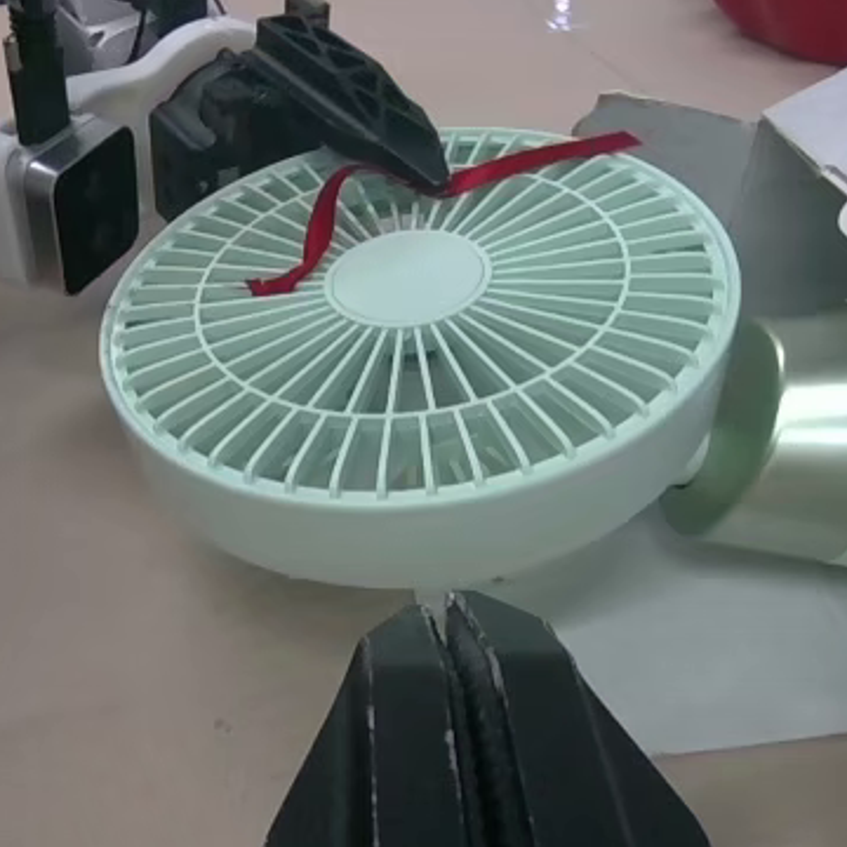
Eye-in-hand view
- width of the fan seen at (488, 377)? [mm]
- In reality, the fan seen at (488, 377) is 129mm wide.
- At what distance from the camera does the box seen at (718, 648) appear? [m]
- The box seen at (718, 648) sits 0.225m from the camera.
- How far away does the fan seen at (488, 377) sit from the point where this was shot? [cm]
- The fan seen at (488, 377) appears at a camera distance of 18.4cm.
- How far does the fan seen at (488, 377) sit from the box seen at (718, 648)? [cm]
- distance from the box seen at (718, 648) to the fan seen at (488, 377) is roughly 9.4cm
